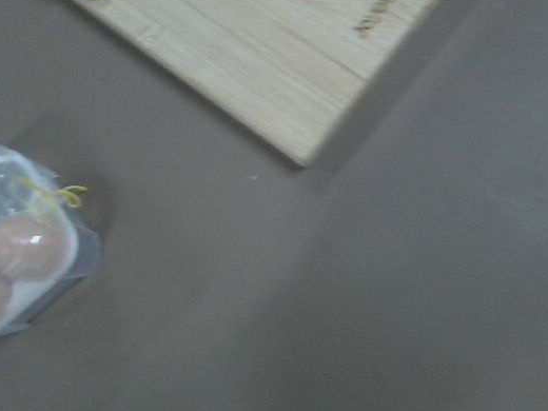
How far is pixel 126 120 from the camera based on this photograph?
35.3cm

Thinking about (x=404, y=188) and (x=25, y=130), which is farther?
(x=25, y=130)

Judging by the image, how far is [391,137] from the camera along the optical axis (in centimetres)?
31.2

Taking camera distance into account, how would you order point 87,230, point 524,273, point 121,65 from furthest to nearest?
1. point 121,65
2. point 87,230
3. point 524,273

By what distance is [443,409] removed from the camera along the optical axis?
28.1cm

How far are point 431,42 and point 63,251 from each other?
0.882 feet

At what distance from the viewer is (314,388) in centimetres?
29.7

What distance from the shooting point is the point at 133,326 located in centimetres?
32.7

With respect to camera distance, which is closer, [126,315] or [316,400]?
[316,400]

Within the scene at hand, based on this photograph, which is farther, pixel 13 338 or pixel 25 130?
pixel 25 130

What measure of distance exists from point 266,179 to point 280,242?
0.044 m

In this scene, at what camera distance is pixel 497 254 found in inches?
11.36

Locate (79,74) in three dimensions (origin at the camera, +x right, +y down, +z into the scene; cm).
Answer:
(-14.5, -9.8, 36.8)

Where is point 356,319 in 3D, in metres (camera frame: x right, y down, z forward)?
(0.051, 0.071, 0.299)

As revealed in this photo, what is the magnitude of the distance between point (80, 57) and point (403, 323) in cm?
29.9

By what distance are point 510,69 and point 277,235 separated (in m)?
0.181

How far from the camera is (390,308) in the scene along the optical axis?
0.296m

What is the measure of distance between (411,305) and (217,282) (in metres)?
0.124

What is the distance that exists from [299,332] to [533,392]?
0.138 metres

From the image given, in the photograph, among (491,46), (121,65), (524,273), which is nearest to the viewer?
(524,273)

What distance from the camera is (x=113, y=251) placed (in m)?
0.339

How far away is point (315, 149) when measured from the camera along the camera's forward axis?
0.306m

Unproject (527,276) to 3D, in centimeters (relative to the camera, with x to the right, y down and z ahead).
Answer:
(14.9, 4.2, 28.3)
